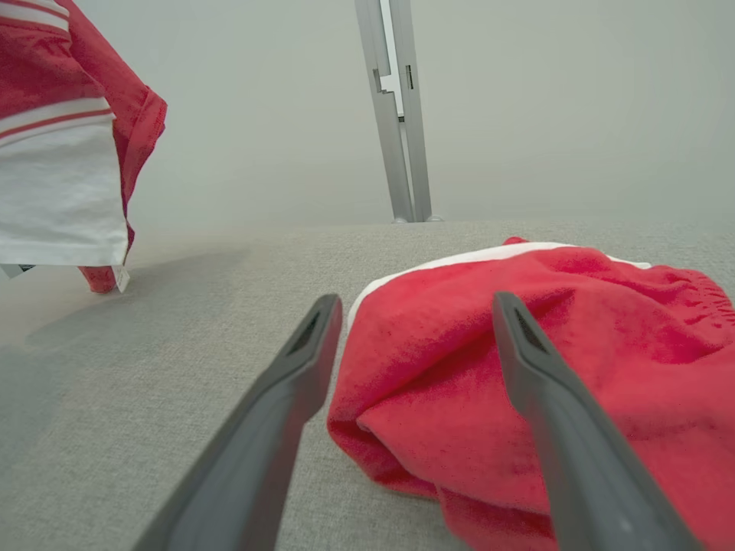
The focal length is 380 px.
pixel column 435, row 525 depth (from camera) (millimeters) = 151
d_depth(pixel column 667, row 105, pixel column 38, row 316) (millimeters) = 125
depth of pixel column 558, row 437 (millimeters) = 64
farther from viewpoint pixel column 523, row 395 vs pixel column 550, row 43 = pixel column 550, row 43
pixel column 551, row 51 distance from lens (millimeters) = 516
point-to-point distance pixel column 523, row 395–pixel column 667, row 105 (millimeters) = 649
